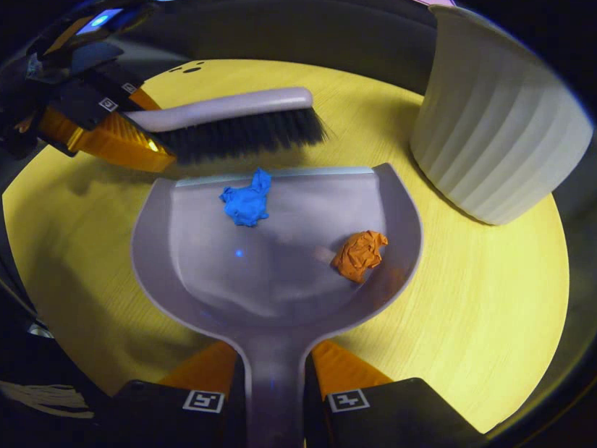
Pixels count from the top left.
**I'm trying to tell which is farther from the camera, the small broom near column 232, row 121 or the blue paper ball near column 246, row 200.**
the blue paper ball

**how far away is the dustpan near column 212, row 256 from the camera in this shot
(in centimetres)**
~16.5 centimetres

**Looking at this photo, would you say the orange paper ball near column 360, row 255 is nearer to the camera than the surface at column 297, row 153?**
yes

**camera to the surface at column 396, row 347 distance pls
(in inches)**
~4.9 inches

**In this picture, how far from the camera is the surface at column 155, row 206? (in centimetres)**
~16.3 centimetres

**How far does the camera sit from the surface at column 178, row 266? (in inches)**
~6.3 inches

